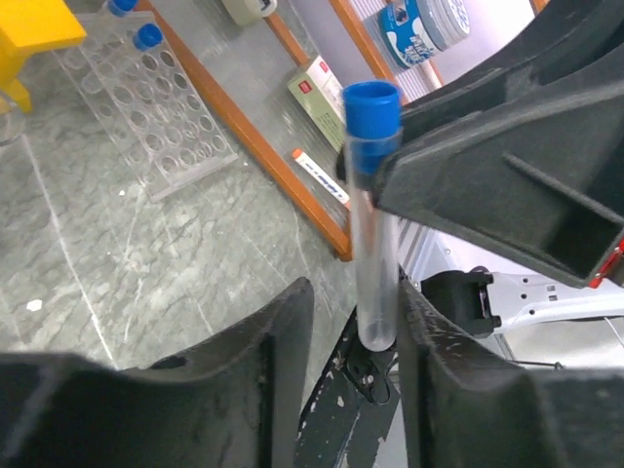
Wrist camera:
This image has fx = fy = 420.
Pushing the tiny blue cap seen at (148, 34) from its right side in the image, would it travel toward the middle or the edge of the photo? The edge.
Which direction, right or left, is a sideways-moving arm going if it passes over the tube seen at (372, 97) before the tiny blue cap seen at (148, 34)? Left.
